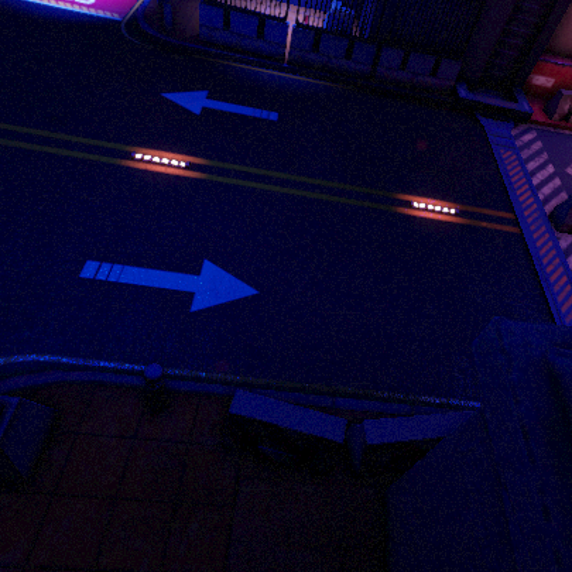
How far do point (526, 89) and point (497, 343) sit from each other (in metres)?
14.6

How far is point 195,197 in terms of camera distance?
9.39 meters

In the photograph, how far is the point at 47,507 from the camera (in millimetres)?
5871

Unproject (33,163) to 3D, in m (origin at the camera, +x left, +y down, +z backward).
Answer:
(4.93, -2.49, -9.35)

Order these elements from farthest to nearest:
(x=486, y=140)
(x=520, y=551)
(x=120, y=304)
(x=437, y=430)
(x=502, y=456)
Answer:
(x=486, y=140), (x=120, y=304), (x=437, y=430), (x=502, y=456), (x=520, y=551)

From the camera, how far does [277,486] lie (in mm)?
6240

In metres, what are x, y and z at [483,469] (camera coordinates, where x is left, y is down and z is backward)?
(-1.66, 1.51, -3.77)

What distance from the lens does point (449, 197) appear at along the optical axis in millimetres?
10542

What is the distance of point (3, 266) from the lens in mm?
7906

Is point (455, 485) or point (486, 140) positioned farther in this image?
point (486, 140)

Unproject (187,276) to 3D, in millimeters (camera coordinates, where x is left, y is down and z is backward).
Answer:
(1689, -221, -8228)

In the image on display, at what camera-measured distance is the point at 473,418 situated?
402 cm

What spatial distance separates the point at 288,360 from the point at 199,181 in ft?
14.7

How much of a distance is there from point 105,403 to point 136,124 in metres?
6.61

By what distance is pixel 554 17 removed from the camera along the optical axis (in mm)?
11883

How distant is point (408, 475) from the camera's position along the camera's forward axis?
17.8 feet

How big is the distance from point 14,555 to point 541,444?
221 inches

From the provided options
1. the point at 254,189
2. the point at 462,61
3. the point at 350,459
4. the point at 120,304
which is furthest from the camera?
the point at 462,61

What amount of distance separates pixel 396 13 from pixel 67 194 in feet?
31.4

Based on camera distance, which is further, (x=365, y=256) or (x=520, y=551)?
(x=365, y=256)

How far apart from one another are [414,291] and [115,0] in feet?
42.8

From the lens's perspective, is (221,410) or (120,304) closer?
(221,410)

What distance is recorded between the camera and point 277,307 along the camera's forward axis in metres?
8.08
